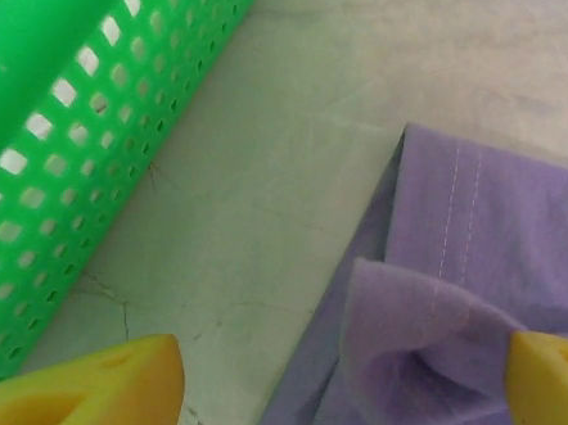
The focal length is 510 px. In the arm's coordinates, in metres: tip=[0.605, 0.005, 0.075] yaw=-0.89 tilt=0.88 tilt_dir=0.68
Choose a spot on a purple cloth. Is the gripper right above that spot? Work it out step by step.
Purple cloth: pixel (497, 243)
Where the gripper would land: (341, 370)
Offset right in the image ≈ 0.046 m
Offset up in the image ≈ 0.035 m
Image right, in the arm's axes = (cos(yaw), sin(yaw)) = (cos(-0.89), sin(-0.89)) = (0.629, -0.777)
Image up, in the arm's axes = (-sin(yaw), cos(yaw)) = (0.777, 0.629)
Move = offset right · image right + offset up · image up = 0.046 · (0.629, -0.777) + 0.035 · (0.777, 0.629) = (0.056, -0.014) m
Goal = tip + move = (0.605, 0.005) + (0.056, -0.014) = (0.661, -0.009) m
Distance to move = √(0.056² + (-0.014)²) = 0.058 m
Lined up (within 0.02 m)? 0.058 ≥ 0.02, so no
